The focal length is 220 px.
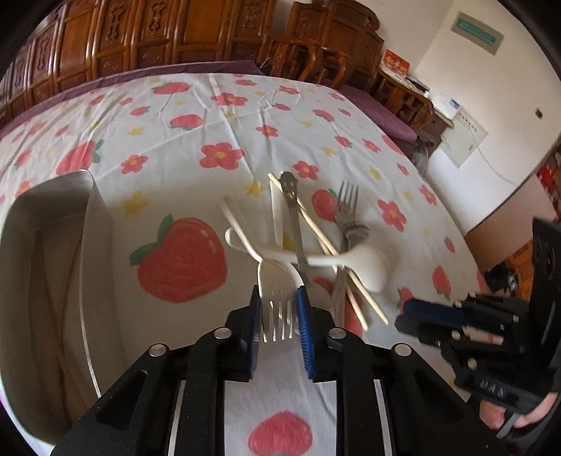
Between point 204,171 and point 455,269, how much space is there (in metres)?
0.402

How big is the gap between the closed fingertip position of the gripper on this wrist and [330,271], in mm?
85

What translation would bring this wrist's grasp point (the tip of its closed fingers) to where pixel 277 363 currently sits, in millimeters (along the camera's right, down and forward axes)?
(-2, 60, 14)

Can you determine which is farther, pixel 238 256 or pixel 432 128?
pixel 432 128

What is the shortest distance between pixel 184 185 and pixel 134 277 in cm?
10.8

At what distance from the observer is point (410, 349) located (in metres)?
0.065

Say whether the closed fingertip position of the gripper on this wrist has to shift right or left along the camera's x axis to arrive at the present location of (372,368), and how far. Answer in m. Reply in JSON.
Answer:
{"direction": "right", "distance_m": 0.035}

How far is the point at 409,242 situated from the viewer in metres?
0.260

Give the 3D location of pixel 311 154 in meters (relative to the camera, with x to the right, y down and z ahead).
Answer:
(0.046, -0.123, 0.295)

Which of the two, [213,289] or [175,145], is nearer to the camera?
[213,289]

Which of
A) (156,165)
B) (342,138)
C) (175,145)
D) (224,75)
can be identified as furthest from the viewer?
(224,75)

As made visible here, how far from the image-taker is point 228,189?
8.57 inches

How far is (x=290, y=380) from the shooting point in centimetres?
14.0

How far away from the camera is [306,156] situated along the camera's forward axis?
0.289 meters

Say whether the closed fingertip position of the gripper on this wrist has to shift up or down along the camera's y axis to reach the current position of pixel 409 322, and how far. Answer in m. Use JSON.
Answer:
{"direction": "down", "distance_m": 0.026}

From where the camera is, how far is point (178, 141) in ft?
0.779

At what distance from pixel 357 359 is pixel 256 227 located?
15.7cm

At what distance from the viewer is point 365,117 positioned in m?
0.483

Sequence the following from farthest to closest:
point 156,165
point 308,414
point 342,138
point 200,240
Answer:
point 342,138 > point 156,165 > point 200,240 > point 308,414

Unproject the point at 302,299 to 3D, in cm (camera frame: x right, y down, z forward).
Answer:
(1.1, 3.1, 10.9)

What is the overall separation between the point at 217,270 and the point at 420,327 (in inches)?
6.47

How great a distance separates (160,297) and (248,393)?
0.098 metres

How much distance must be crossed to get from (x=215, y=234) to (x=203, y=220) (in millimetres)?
19

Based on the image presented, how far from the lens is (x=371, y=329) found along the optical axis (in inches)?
7.07

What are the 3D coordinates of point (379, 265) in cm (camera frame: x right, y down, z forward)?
(9.4, 2.5, 18.8)

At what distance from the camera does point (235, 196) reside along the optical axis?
0.706 feet

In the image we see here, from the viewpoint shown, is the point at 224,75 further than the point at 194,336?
Yes
